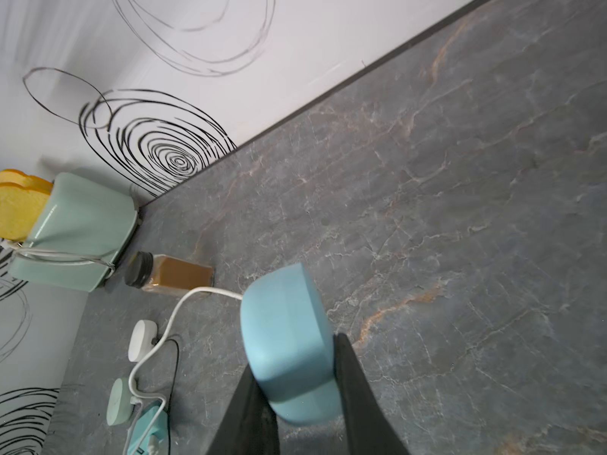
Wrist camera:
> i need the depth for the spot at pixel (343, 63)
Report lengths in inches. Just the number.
14.8
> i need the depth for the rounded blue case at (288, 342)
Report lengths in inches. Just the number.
3.2
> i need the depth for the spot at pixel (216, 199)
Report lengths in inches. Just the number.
19.6
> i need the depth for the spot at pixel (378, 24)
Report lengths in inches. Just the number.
13.1
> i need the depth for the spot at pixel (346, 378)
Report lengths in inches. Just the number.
2.9
